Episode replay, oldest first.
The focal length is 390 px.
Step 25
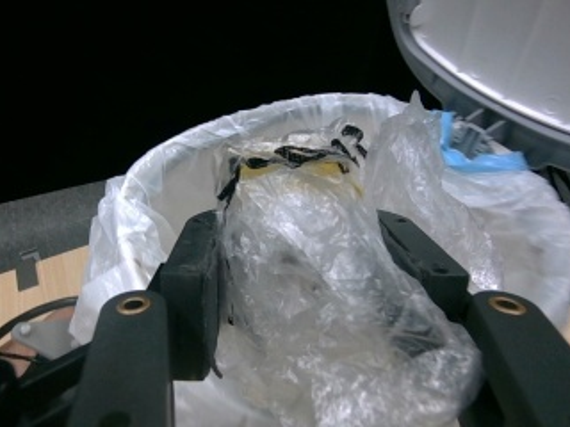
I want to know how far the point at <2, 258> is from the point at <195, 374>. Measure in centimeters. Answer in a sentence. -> The point at <2, 258> and the point at <195, 374> sit about 147.5 cm from each other.
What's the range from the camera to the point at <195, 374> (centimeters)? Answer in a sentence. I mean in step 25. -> The camera is separated from the point at <195, 374> by 7.6 cm.
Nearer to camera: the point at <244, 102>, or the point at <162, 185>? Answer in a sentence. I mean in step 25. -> Between the point at <244, 102> and the point at <162, 185>, the lens is nearest to the point at <162, 185>.
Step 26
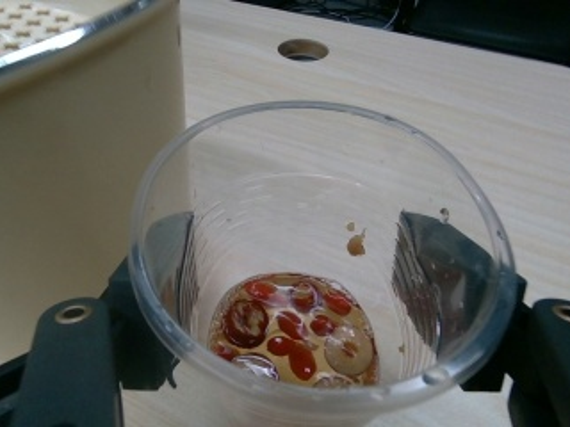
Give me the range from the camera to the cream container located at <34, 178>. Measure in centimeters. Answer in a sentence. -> Measured from the camera, the cream container located at <34, 178> is 9.9 cm away.
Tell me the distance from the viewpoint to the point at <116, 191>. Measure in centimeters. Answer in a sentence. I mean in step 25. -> The point at <116, 191> appears at a camera distance of 19.1 cm.
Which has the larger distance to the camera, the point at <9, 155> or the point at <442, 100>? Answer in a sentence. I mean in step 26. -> Comparing the point at <9, 155> with the point at <442, 100>, the object at greater depth is the point at <442, 100>.
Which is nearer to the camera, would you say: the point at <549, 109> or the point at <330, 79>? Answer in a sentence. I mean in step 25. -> Of the point at <549, 109> and the point at <330, 79>, the camera is closer to the point at <549, 109>.
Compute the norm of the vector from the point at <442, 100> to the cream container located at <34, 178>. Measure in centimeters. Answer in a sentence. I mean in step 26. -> The straight-line distance between the point at <442, 100> and the cream container located at <34, 178> is 31.0 cm.
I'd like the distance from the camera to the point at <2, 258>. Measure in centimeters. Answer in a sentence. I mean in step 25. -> Relative to the camera, the point at <2, 258> sits at a depth of 122.2 cm.
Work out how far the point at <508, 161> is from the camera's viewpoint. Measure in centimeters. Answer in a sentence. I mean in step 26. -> The image puts the point at <508, 161> at a depth of 27.5 cm.
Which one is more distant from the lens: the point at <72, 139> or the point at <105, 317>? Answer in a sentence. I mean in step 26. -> Between the point at <72, 139> and the point at <105, 317>, the object deeper in the scene is the point at <72, 139>.
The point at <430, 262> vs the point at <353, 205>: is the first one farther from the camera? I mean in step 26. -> No
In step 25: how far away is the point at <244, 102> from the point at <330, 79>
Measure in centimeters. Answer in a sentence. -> A string stretched from the point at <330, 79> to the point at <244, 102> would measure 29.9 cm.
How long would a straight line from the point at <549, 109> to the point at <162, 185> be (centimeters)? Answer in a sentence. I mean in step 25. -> The distance from the point at <549, 109> to the point at <162, 185> is 20.6 cm.
